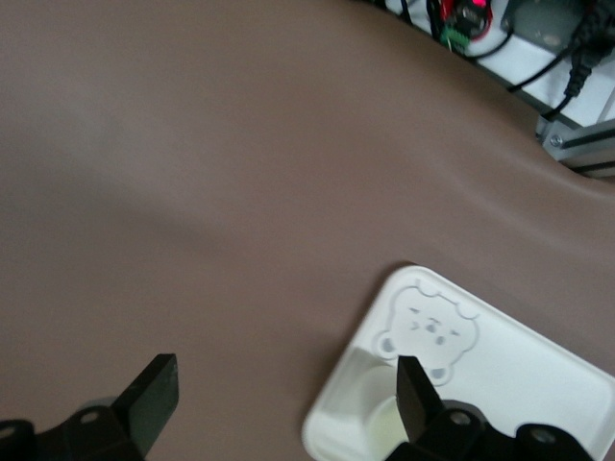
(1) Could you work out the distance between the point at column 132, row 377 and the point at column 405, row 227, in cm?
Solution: approx. 30.8 centimeters
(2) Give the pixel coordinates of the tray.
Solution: column 508, row 356
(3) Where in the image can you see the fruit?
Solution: The camera can't see the fruit from here.
